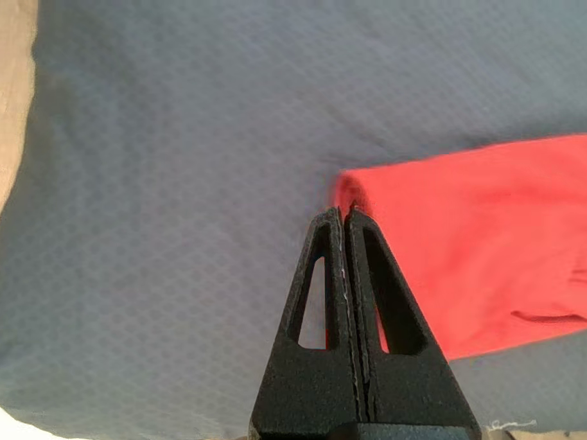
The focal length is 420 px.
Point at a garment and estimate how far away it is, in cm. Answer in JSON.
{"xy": [549, 232], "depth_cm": 23.4}
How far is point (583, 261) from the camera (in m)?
0.240
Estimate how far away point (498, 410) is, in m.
0.295
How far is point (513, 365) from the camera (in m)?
0.282
